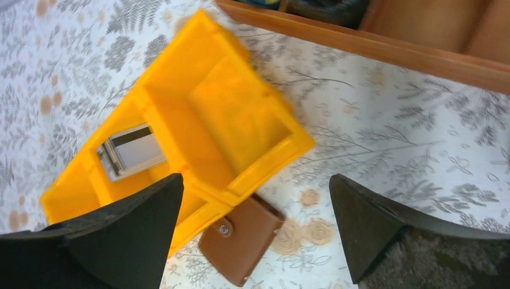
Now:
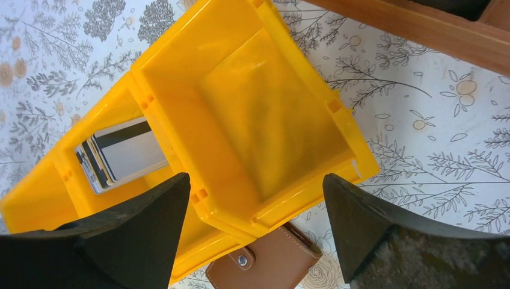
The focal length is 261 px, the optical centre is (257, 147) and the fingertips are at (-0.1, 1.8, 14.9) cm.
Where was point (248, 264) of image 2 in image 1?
[228, 231]
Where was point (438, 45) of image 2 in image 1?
[352, 49]
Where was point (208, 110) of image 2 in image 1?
[195, 115]
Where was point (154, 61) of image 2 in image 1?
[151, 78]
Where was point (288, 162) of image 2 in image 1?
[254, 147]
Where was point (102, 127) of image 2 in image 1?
[116, 131]
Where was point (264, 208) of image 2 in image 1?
[234, 180]
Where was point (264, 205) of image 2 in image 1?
[235, 179]
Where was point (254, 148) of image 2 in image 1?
[229, 140]
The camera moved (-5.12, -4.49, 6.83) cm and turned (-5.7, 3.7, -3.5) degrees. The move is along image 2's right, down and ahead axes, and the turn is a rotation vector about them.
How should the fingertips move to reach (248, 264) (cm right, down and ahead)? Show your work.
In image 1: (228, 231)
Lens distortion: small
Corrected for the turn = (228, 231) rotated by (5.7, -3.7, 3.5) degrees = (208, 201)
Shift in y = 201 - 264 = -63 px
Pixels from centre = 201 - 147 = 54 px
Depth = (focal length * move down - pixels from centre * move ahead) / shift = (261 * (-4.49) - 54 * 6.83) / (-63) = (-1171.89 - 368.82) / (-63) = -1540.71 / (-63) = 24.5 cm
Right of the camera = (x - centre x) * depth / focal length = (248 - 257) * 24.5 / 261 = -0.8 cm
Down from the camera = (y - centre y) * depth / focal length = (264 - 147) * 24.5 / 261 = 11.0 cm
Offset = (right, down, depth) - fingertips = (-0.8, 11.0, 24.5) - (-0.1, 1.8, 14.9) = (-0.7, 9.2, 9.6) cm
Is that point where the fingertips would close? no
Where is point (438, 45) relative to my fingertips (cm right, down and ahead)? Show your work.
In image 1: (352, 49)
Lens distortion: small
Corrected for the turn = (352, 49) rotated by (5.7, -3.7, 3.5) degrees = (344, 26)
Shift in x = 344 - 438 = -94 px
Pixels from centre = 344 - 257 = 87 px
Depth = (focal length * move right - pixels from centre * move ahead) / shift = (261 * (-5.12) - 87 * 6.83) / (-94) = (-1336.32 - 594.21) / (-94) = -1930.53 / (-94) = 20.5 cm
Right of the camera: about 14.4 cm
Down from the camera: about -8.1 cm
Offset = (right, down, depth) - fingertips = (14.4, -8.1, 20.5) - (-0.1, 1.8, 14.9) = (14.5, -9.9, 5.6) cm
Is that point where the fingertips would close? no
